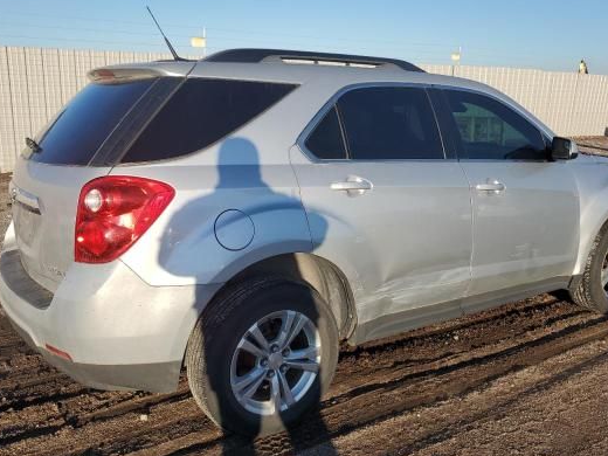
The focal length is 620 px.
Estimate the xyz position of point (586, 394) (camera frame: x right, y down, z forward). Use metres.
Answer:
(1.70, 1.00, 3.67)

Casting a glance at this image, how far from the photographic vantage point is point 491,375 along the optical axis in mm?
3940

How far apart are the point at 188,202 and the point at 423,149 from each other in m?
1.63

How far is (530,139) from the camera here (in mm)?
4391

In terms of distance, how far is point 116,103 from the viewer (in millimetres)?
3154

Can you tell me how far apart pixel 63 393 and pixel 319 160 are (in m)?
2.06

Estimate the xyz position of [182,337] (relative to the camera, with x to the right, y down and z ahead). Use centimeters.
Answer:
(-56, 50, 286)

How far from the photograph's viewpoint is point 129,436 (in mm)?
3229

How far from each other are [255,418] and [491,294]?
191 centimetres

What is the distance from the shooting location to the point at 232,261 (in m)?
2.88

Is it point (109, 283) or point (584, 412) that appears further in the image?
point (584, 412)

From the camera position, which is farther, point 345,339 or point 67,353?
point 345,339

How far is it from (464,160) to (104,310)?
2.38m

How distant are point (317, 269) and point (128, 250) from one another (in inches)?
42.4

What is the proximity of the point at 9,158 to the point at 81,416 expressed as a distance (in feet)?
35.9

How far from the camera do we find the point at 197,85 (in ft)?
10.1

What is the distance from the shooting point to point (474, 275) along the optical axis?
13.0 feet

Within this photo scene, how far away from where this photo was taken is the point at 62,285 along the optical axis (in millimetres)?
2830

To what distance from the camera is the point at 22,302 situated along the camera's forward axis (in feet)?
10.2

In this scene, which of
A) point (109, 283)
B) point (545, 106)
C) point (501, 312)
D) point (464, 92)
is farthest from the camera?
point (545, 106)

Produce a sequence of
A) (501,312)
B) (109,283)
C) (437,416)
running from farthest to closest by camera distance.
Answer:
(501,312) > (437,416) > (109,283)

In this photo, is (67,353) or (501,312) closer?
(67,353)

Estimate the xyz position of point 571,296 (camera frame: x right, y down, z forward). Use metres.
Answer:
(2.18, 0.56, 4.99)
